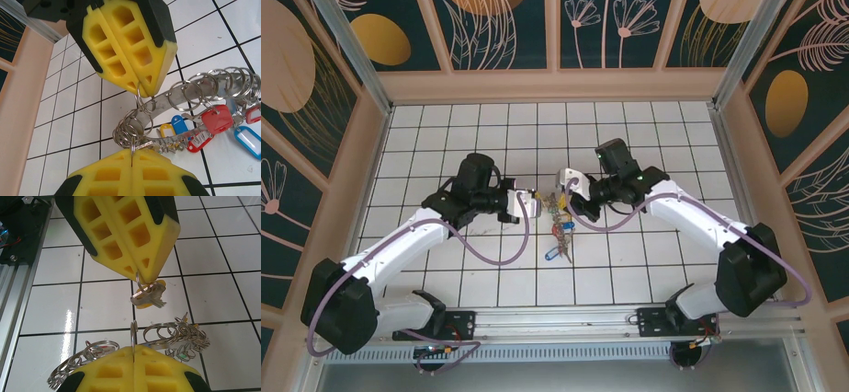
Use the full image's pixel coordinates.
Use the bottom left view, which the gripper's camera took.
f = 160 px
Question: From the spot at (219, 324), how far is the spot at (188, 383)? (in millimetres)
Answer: Approximately 253mm

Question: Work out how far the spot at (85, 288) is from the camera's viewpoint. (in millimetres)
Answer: Approximately 312mm

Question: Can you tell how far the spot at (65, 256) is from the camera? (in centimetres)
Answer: Approximately 35.1cm

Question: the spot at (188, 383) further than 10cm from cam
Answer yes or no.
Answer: No

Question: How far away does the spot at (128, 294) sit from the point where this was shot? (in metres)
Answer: Approximately 0.304m

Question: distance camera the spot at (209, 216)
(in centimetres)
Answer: Approximately 39.7cm

